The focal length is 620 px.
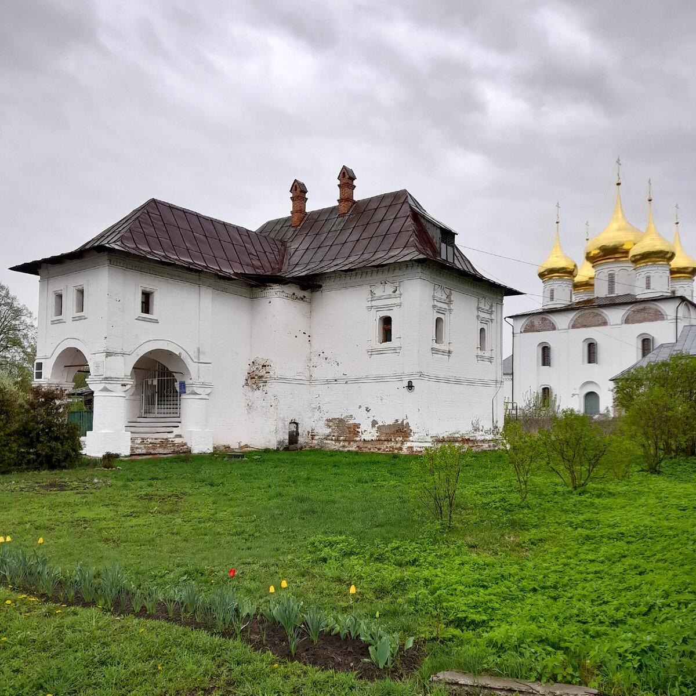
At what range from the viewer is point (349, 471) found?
13.4 meters

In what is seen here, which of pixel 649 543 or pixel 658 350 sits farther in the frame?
pixel 658 350

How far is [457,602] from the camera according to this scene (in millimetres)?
4609

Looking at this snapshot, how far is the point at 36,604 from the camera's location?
448 centimetres

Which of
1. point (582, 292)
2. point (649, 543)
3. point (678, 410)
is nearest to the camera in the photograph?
point (649, 543)

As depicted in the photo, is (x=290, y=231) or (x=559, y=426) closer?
(x=559, y=426)

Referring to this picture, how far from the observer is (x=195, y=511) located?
8391 millimetres

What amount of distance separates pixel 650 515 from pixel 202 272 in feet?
45.8

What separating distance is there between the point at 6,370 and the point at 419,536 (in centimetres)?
2660

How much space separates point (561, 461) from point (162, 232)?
13.3m

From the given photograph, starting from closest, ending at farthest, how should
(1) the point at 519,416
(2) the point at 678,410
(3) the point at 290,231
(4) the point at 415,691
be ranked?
(4) the point at 415,691
(2) the point at 678,410
(3) the point at 290,231
(1) the point at 519,416

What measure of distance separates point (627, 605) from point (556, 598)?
513mm

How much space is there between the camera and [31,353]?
3256cm

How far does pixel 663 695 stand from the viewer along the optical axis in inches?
126

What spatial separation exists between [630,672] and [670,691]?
0.20m

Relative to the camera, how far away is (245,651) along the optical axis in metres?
3.72

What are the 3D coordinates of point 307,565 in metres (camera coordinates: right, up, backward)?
(-0.37, -1.99, -5.71)

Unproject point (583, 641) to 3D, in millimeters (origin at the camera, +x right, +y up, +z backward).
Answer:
(1445, -1797, -3818)

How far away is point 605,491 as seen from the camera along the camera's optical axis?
9430mm

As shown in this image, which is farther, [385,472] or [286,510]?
[385,472]

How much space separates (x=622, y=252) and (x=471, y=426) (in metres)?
22.7

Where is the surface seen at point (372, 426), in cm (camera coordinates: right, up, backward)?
(74, -234, -1869)

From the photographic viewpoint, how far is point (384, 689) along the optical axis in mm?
3299
